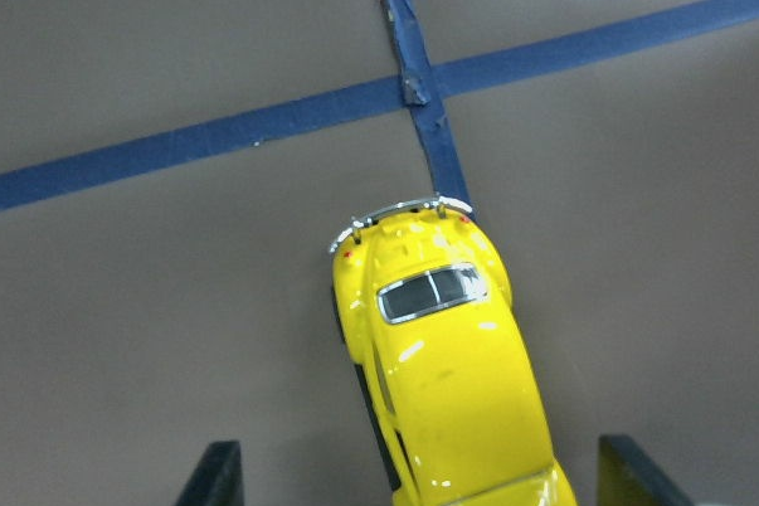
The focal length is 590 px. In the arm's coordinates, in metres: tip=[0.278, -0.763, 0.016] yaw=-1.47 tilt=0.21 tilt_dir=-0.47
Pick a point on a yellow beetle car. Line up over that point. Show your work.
Yellow beetle car: at (438, 366)
Where the gripper would land: (415, 451)
Gap right in the image ≈ 0.002 m
Gap up in the image ≈ 0.026 m
Image right, in the arm's axes = (cos(yaw), sin(yaw)) = (cos(-1.47), sin(-1.47)) = (0.101, -0.995)
Image up, in the arm's axes = (-sin(yaw), cos(yaw)) = (0.995, 0.101)
Move = gap right × image right + gap up × image up = 0.002 × (0.101, -0.995) + 0.026 × (0.995, 0.101) = (0.026, 0.001) m
Target = tip + move = (0.278, -0.763) + (0.026, 0.001) = (0.304, -0.762) m
Length of the move = √(0.026² + 0.001²) = 0.026 m
Lined up before moving (within 0.02 m)? 0.026 ≥ 0.02, so no
